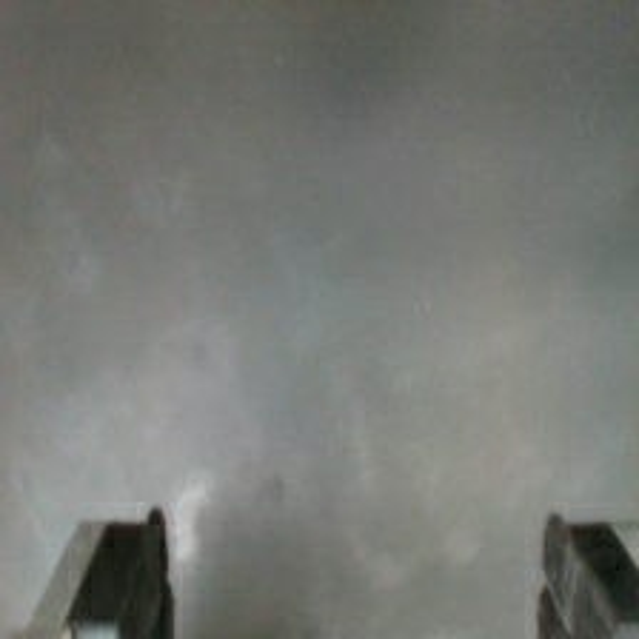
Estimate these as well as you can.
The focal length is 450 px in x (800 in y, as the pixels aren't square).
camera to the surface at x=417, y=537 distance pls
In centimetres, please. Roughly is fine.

17 cm

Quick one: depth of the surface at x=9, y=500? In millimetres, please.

159 mm

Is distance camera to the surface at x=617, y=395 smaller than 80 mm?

no

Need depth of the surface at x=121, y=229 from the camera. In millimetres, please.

140 mm

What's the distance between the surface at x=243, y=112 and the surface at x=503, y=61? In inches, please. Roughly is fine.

3 in

